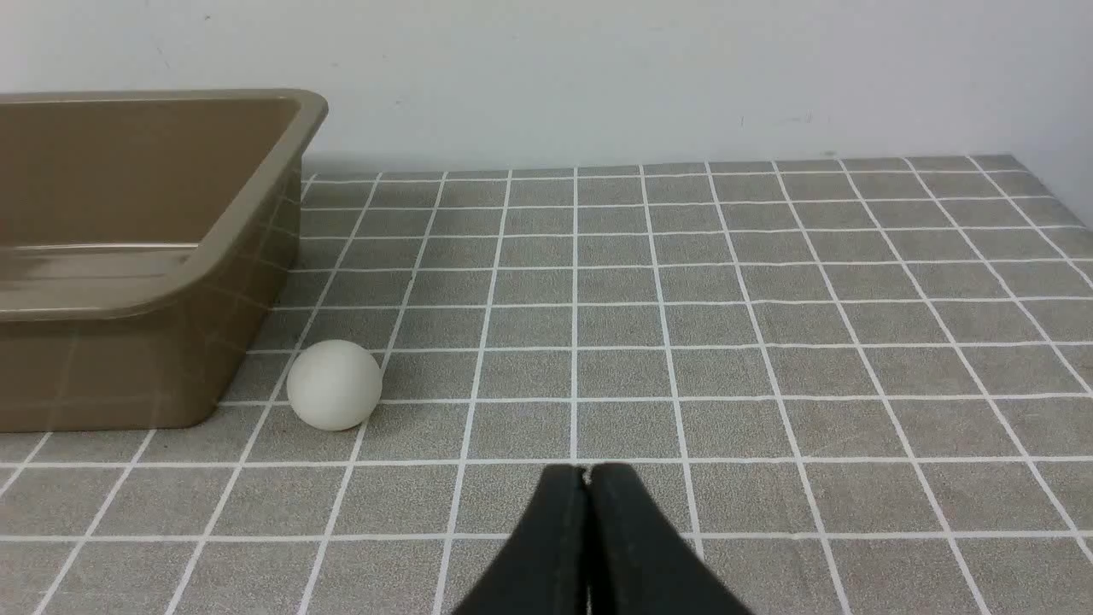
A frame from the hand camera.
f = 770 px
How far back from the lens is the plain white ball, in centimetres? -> around 33.4 centimetres
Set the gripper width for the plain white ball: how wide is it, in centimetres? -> around 4.0 centimetres
